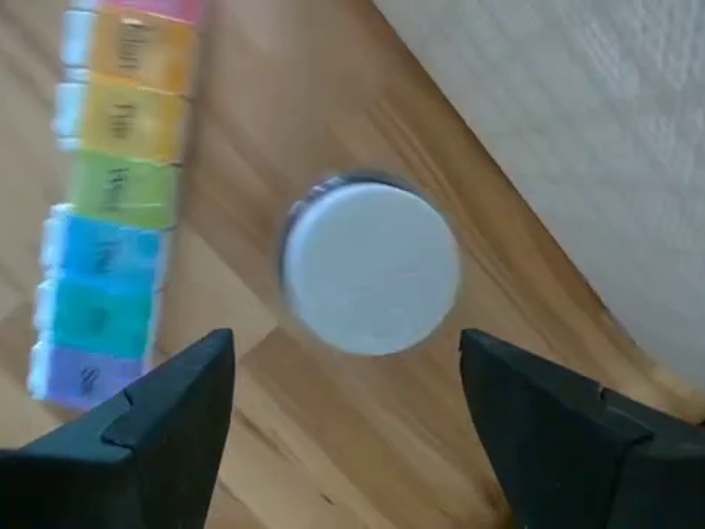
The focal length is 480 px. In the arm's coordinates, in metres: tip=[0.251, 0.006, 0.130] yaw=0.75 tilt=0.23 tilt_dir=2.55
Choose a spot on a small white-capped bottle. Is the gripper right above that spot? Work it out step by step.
Small white-capped bottle: at (367, 268)
Spot straight below the gripper: (349, 313)
Gap right in the picture ≈ 0.004 m
Gap up in the picture ≈ 0.014 m
Picture right, in the arm's axes = (cos(yaw), sin(yaw)) = (cos(0.75), sin(0.75)) = (0.732, 0.682)
Picture up, in the arm's axes = (-sin(yaw), cos(yaw)) = (-0.682, 0.732)
Move = gap right · picture right + gap up · picture up = 0.004 · (0.732, 0.682) + 0.014 · (-0.682, 0.732) = (-0.007, 0.013) m
Target = tip + move = (0.251, 0.006) + (-0.007, 0.013) = (0.244, 0.019) m
Distance to move = √((-0.007)² + 0.013²) = 0.015 m
Lined up (within 0.02 m)? 0.015 < 0.02, so yes
